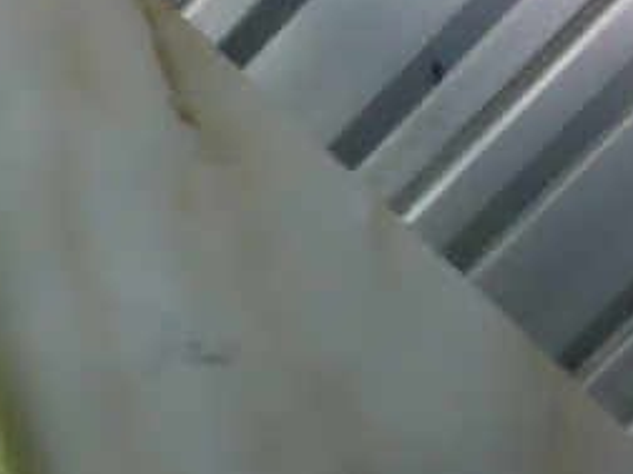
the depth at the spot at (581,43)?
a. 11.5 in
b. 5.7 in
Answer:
a. 11.5 in
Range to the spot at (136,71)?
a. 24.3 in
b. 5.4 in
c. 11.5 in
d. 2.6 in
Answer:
c. 11.5 in
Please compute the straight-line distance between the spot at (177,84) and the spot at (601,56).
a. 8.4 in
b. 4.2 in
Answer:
b. 4.2 in
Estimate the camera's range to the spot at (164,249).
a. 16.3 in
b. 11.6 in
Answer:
b. 11.6 in
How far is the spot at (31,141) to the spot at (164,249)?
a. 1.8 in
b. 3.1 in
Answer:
a. 1.8 in
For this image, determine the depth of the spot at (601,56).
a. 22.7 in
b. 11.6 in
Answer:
b. 11.6 in
